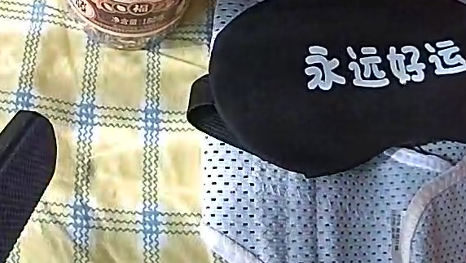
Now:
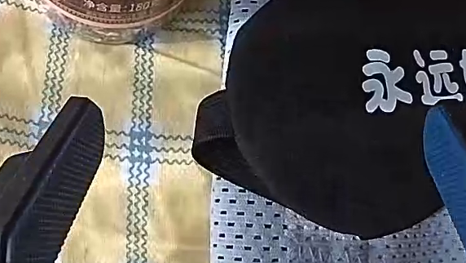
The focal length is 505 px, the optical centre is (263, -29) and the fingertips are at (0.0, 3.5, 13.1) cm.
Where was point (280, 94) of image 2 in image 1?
[248, 79]
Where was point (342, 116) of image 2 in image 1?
[293, 92]
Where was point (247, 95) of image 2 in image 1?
[224, 79]
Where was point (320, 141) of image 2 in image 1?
[277, 110]
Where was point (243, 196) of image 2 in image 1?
[223, 147]
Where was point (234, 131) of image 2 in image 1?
[214, 102]
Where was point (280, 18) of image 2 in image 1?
[248, 26]
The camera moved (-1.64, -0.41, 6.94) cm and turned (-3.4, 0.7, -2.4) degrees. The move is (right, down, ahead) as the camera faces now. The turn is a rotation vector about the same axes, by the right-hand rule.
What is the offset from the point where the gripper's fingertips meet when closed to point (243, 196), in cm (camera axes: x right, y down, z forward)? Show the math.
In image 1: (223, 147)
Lens distortion: large, but it has little effect on this depth
Corrected for the turn = (223, 147) rotated by (3.4, -0.7, 2.4) degrees = (211, 112)
Disparity in y = 112 - 196 = -84 px
Pixels from centre = 112 - (-29) = 141 px
Depth = (focal length * move down - pixels from centre * move ahead) / disparity = (505 * (-0.41) - 141 * 6.94) / (-84) = (-207.05 - 978.54) / (-84) = -1185.59 / (-84) = 14.1 cm
Right of the camera ~ -0.6 cm
Down from the camera ~ 6.8 cm
Offset = (right, down, depth) - fingertips = (-0.6, 6.8, 14.1) - (0.0, 3.5, 13.1) = (-0.6, 3.3, 1.0) cm
Between the fingers? no
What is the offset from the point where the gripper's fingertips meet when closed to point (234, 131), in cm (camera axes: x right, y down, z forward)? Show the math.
In image 1: (214, 102)
Lens distortion: small
Corrected for the turn = (214, 102) rotated by (3.4, -0.7, 2.4) degrees = (204, 68)
Disparity in y = 68 - 131 = -63 px
Pixels from centre = 68 - (-29) = 97 px
Depth = (focal length * move down - pixels from centre * move ahead) / disparity = (505 * (-0.41) - 97 * 6.94) / (-63) = (-207.05 - 673.18) / (-63) = -880.23 / (-63) = 14.0 cm
Right of the camera ~ -0.8 cm
Down from the camera ~ 4.6 cm
Offset = (right, down, depth) - fingertips = (-0.8, 4.6, 14.0) - (0.0, 3.5, 13.1) = (-0.8, 1.1, 0.9) cm
Between the fingers? maybe
